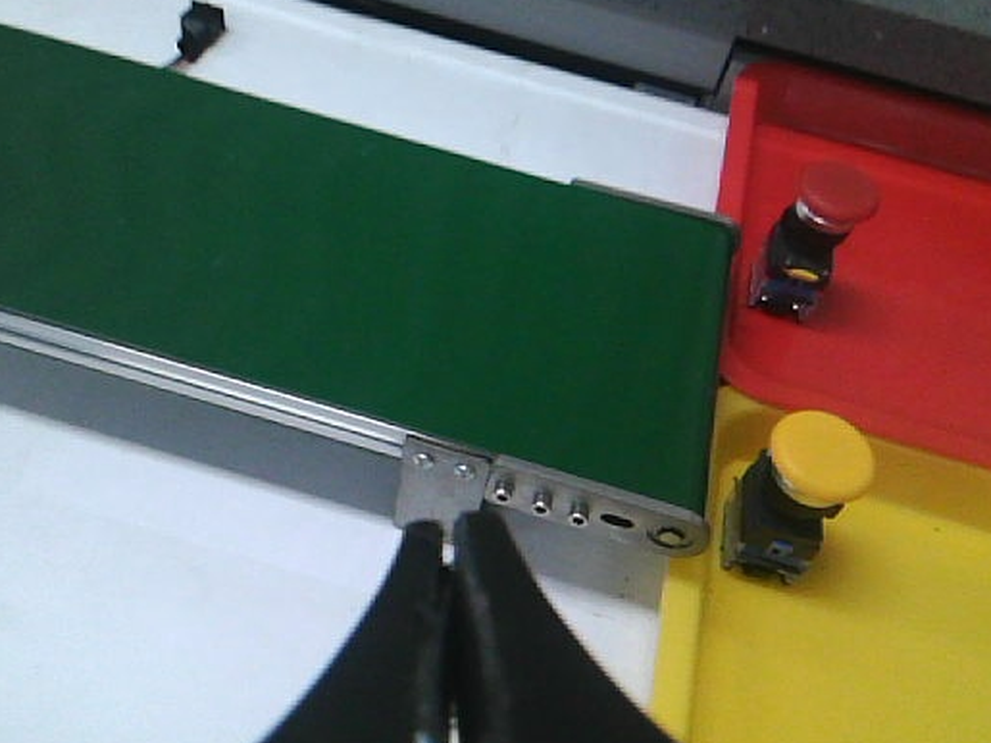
1. The yellow button at pixel <820, 453> — how wide is it in reality, in centimeters?
3.5 cm.
2. Please tell me the depth of the red tray at pixel <936, 341> as seen from the camera. In centimeters, please.
48.8 cm.
